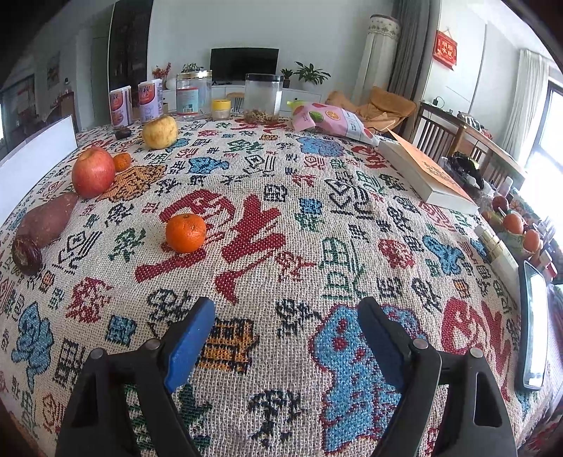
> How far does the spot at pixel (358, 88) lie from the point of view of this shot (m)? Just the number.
2.050
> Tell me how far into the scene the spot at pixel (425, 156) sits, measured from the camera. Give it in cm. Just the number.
36.5
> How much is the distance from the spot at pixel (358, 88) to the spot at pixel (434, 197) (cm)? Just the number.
262.6
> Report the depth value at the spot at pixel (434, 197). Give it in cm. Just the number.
26.1
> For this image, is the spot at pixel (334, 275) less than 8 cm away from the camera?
Nope.
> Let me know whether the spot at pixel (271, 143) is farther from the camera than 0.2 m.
Yep.
